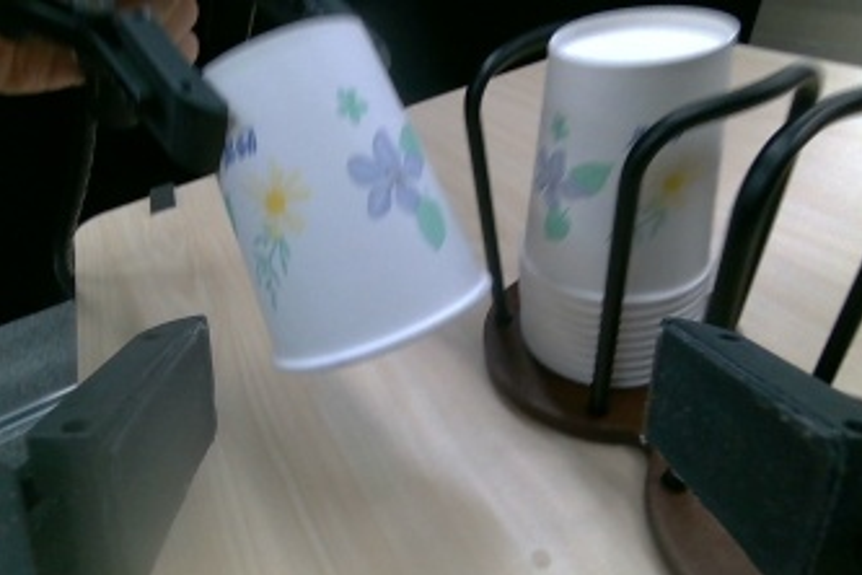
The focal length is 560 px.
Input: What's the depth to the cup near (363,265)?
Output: approximately 0.142 meters
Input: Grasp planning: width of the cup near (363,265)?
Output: approximately 0.056 meters
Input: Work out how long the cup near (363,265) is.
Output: approximately 0.083 meters
